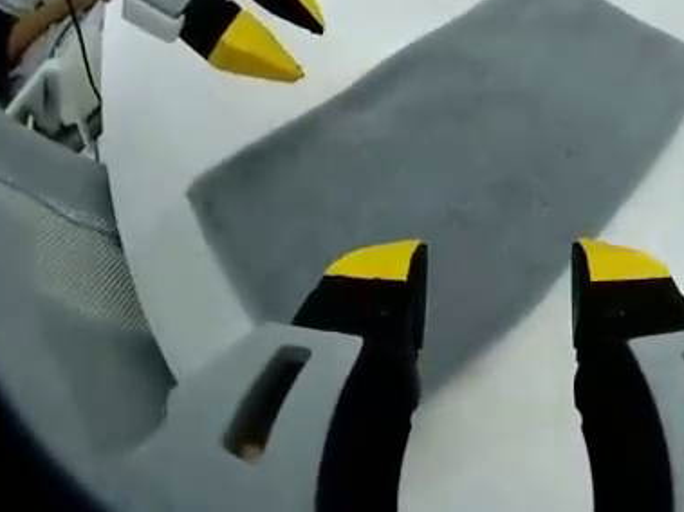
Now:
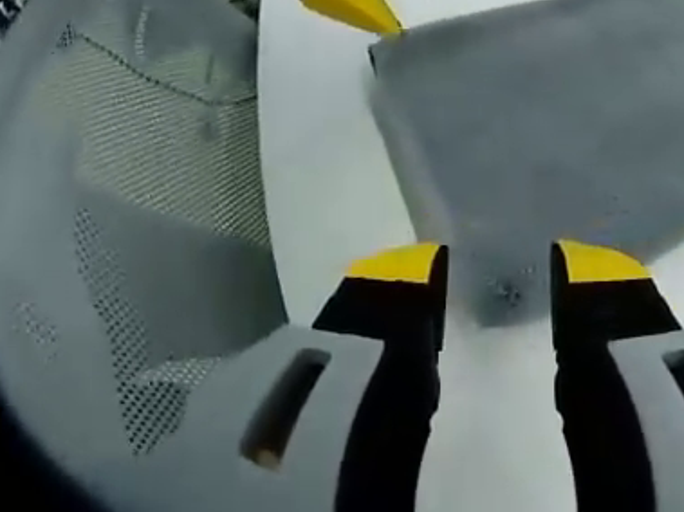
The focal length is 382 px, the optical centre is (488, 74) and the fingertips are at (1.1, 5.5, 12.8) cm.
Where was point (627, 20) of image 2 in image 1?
[463, 74]
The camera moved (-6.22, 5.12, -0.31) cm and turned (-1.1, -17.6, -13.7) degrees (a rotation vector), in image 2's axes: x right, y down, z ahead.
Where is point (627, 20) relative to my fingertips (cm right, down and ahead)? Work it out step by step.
Same point in image 1: (463, 74)
Lens distortion: too large to triangulate
Depth by eye: about 28.3 cm
Right of the camera: about 10.9 cm
Down from the camera: about -4.2 cm
From the fingertips = (right, down, depth) - fingertips = (10.9, -4.2, 28.3) - (1.1, 5.5, 12.8) = (9.8, -9.7, 15.5) cm
Is that point where the fingertips would close? no
